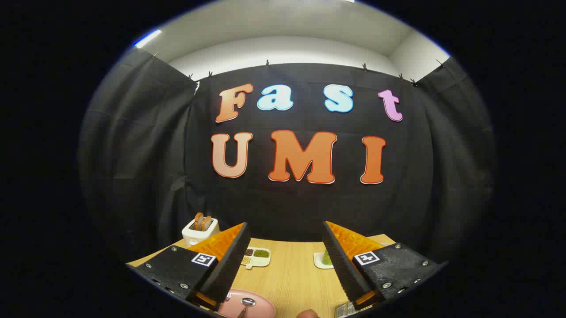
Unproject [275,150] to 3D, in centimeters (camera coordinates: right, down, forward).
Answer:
(-6.2, -9.0, 79.2)

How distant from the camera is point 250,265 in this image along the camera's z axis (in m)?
0.432

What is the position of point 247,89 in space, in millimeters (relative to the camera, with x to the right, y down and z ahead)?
(-259, -577, 823)

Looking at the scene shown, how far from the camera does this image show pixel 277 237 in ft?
2.568

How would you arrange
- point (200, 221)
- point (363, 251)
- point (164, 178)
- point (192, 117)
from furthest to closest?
point (192, 117)
point (164, 178)
point (200, 221)
point (363, 251)

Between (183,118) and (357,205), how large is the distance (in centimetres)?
136.4

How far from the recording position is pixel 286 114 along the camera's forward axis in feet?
2.582

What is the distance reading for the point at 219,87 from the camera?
85.7cm

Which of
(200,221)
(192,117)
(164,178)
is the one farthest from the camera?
(192,117)

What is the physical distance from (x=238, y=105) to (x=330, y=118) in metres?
0.585

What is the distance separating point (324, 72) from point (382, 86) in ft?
1.445

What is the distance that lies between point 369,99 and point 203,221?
46.62 inches

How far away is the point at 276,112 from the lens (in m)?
0.794

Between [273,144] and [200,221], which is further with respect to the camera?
[273,144]

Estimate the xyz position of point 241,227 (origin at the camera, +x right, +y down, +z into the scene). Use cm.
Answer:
(-4.5, 7.1, 12.7)

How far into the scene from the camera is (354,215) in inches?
28.69

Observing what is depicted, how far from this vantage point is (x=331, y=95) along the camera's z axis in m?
0.759

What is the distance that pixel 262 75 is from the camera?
2.677ft

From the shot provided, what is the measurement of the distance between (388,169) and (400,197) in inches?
9.21

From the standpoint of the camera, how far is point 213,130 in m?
0.850

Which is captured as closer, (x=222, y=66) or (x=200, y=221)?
(x=200, y=221)

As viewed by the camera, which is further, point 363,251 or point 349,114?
point 349,114

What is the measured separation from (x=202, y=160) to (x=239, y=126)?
1.205 feet
